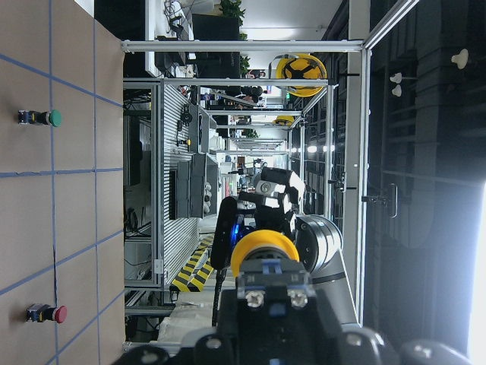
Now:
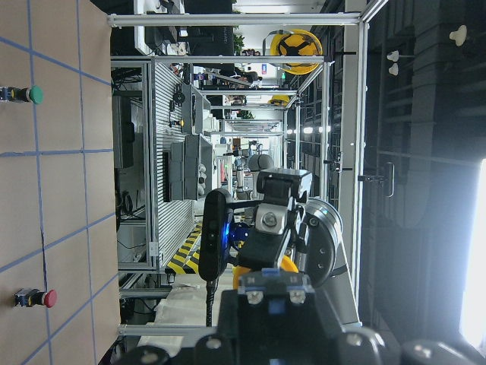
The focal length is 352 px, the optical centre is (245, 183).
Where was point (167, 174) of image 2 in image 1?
[173, 192]
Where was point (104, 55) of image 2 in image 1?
[117, 78]
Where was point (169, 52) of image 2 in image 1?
[178, 74]
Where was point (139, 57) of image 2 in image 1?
[149, 79]
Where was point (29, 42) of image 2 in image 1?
[49, 68]
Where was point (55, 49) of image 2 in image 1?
[73, 73]
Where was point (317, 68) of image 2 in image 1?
[321, 90]
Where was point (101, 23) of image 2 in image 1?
[115, 48]
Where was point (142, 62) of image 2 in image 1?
[152, 84]
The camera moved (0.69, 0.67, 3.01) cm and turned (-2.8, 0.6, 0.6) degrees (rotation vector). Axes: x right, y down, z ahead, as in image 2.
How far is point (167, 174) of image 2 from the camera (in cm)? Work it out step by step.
In image 1: (173, 192)
Lens distortion: small
With the camera's turn undone = (173, 192) rotated by (2.8, -0.6, -0.6) degrees = (169, 176)
Disparity in x = 169 - 167 = 2 px, too small to triangulate
Depth ≈ 215.2 cm
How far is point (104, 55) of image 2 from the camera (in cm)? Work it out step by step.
In image 1: (117, 78)
Lens distortion: small
With the camera's turn undone = (117, 78) rotated by (2.8, -0.6, -0.6) degrees = (110, 60)
Disparity in x = 110 - 104 = 6 px, too small to triangulate
Depth ≈ 124.2 cm
